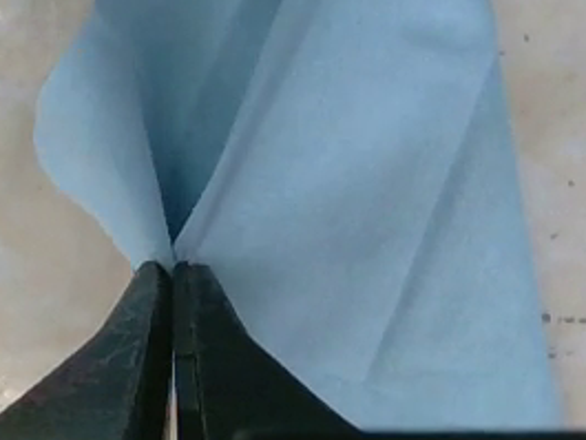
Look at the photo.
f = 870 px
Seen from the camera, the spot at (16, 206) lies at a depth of 14.8 cm.
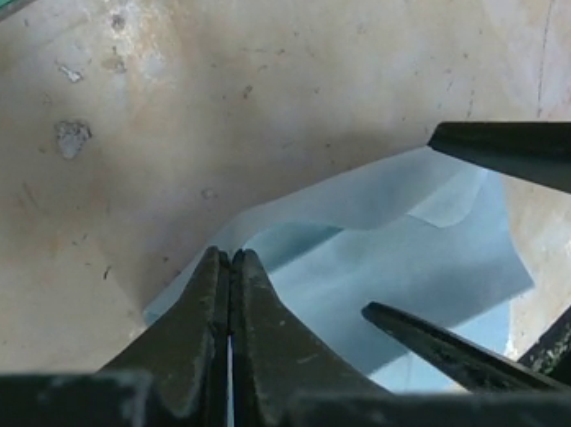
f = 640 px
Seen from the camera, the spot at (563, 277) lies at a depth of 26.3 cm.
